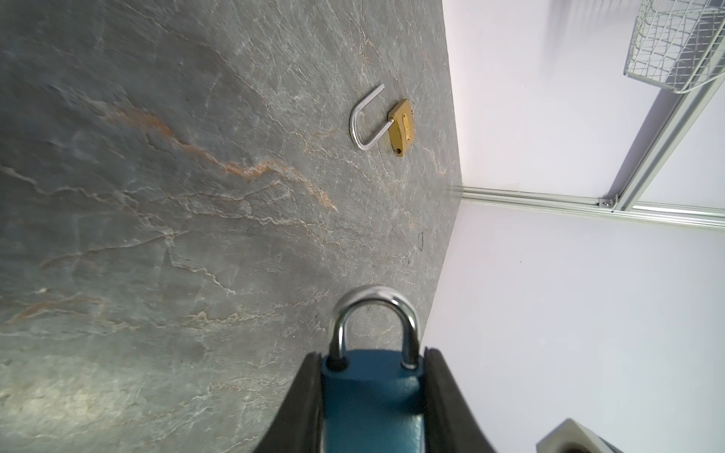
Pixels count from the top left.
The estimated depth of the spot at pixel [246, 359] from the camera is 20 cm.
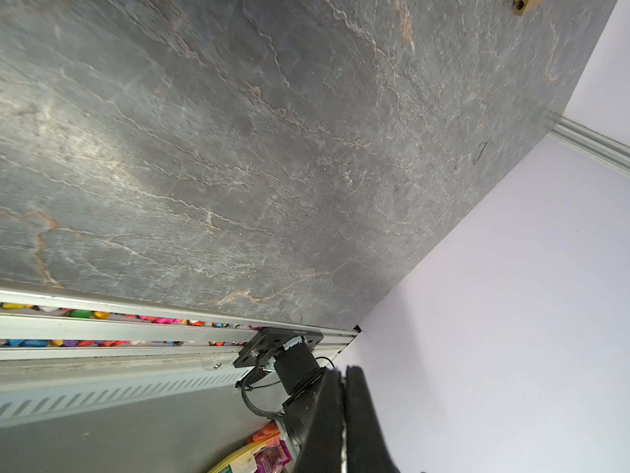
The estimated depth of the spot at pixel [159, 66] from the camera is 14 cm.
